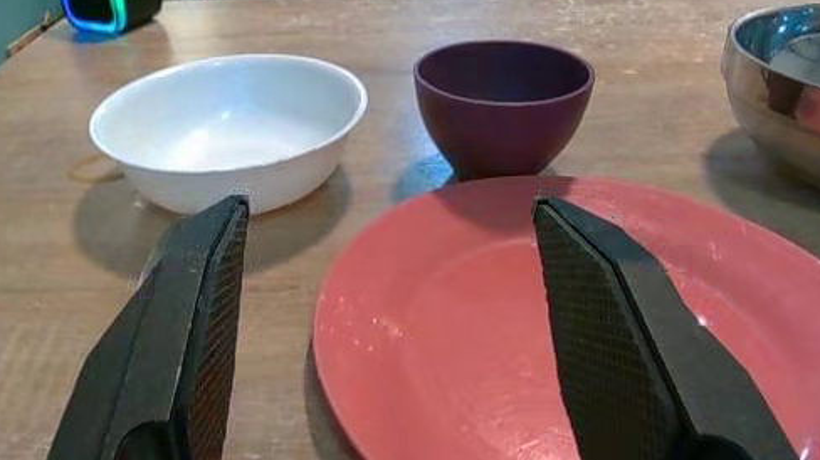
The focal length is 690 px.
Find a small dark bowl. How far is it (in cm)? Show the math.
Position in the image: (493, 125)
Opposite edges: (422, 114), (586, 101)
Size in pixels = √((586 - 422)² + (114 - 101)²) = 165 px
Physical size ≈ 8.5 cm
Distance from the camera = focal length × physical size / size in pixels = 690 × 8.5 / 165 = 35.5 cm
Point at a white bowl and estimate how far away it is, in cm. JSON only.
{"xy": [257, 125], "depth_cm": 44.7}
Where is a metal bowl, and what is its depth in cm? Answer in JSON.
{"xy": [773, 108], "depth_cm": 34.9}
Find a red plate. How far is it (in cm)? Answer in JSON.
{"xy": [434, 338], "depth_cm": 26.4}
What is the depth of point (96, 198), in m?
0.40
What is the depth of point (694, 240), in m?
0.31
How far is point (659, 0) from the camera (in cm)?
68.6
